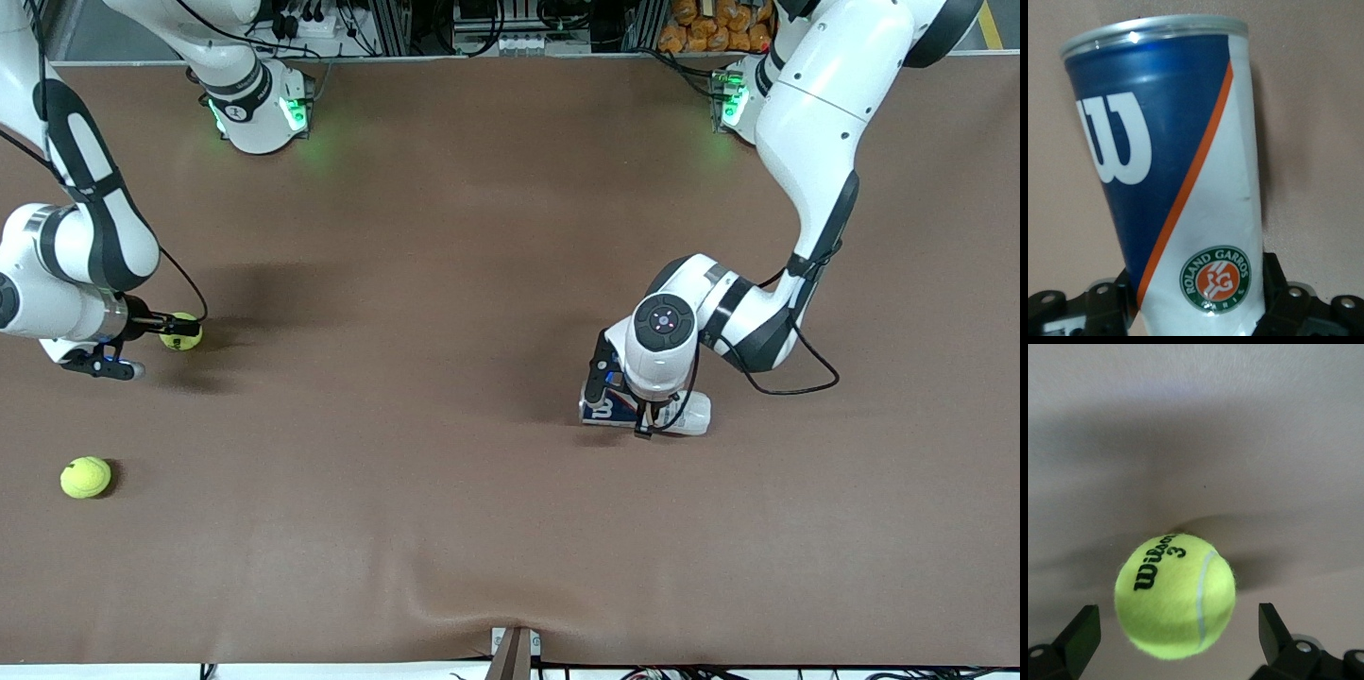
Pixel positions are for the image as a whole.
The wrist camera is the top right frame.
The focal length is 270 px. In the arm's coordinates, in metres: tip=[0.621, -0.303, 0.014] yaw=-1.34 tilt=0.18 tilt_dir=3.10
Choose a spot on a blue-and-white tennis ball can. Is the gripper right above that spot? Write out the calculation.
Blue-and-white tennis ball can: at (1173, 154)
Where the gripper would land: (1209, 253)
Gap right in the picture ≈ -0.002 m
Gap up in the picture ≈ 0.085 m
Picture right, in the arm's axes = (cos(yaw), sin(yaw)) = (cos(-1.34), sin(-1.34)) = (0.229, -0.973)
Picture up, in the arm's axes = (-sin(yaw), cos(yaw)) = (0.973, 0.229)
Move = gap right × picture right + gap up × picture up = -0.002 × (0.229, -0.973) + 0.085 × (0.973, 0.229) = (0.082, 0.021) m
Goal = tip + move = (0.621, -0.303) + (0.082, 0.021) = (0.703, -0.282) m
Length of the move = √(0.082² + 0.021²) = 0.085 m
Lined up (within 0.02 m)? 0.085 ≥ 0.02, so no
